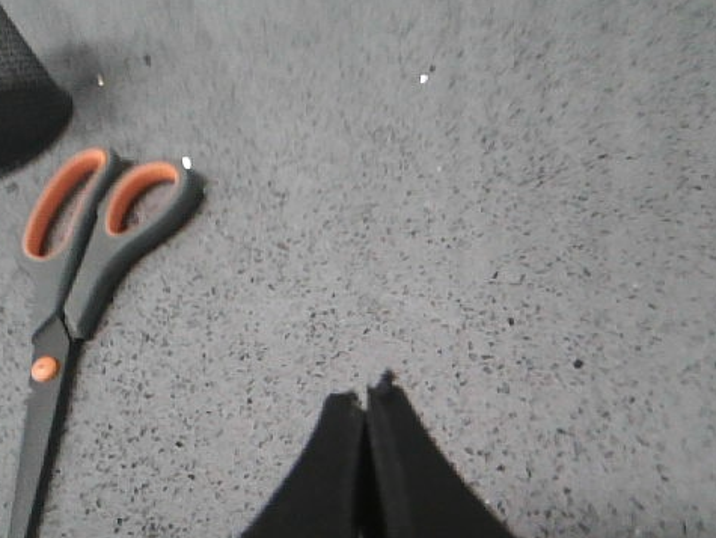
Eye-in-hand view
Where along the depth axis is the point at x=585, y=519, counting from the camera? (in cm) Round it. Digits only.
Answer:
21
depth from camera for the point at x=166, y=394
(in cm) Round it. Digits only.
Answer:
27
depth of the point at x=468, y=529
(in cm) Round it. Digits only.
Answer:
8
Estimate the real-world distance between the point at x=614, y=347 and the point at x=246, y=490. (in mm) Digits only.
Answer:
129
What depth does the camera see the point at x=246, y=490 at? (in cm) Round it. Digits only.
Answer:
24
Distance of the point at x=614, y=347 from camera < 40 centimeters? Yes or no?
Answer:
yes
